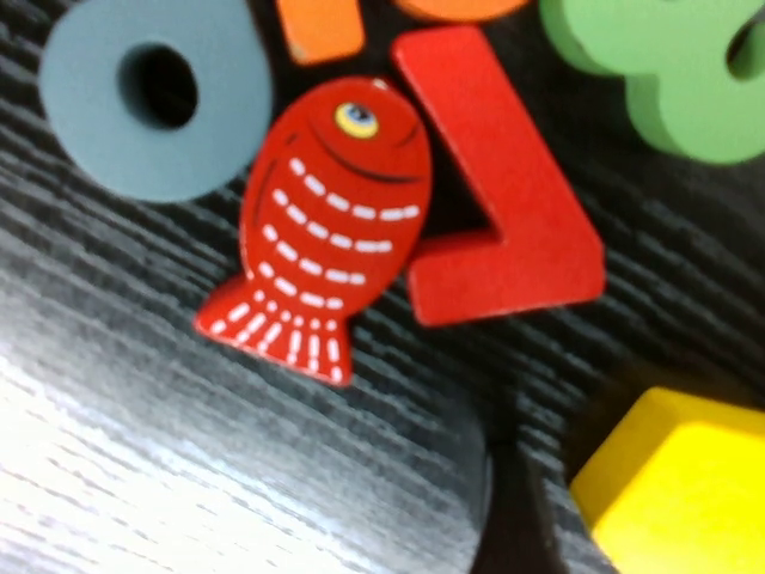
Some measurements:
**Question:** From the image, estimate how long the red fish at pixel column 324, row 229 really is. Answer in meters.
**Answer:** Approximately 0.04 m.

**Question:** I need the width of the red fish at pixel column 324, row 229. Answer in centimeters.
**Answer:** About 2 cm, judging by the image.

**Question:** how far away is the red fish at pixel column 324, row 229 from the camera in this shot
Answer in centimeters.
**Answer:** It's 9 cm away.

